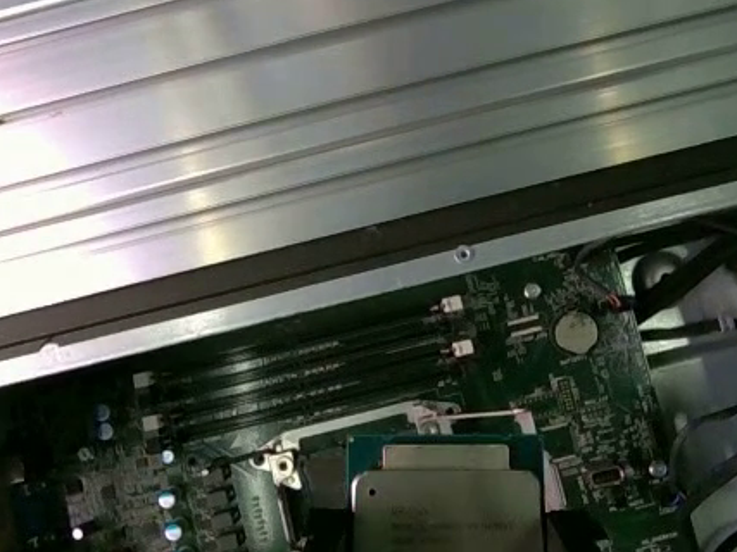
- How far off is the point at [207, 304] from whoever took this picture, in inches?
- 7in
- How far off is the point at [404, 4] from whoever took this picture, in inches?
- 14in
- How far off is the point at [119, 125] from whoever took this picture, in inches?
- 15in
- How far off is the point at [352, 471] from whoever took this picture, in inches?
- 6in
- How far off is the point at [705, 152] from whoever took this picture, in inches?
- 7in
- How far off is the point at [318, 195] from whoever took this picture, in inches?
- 15in
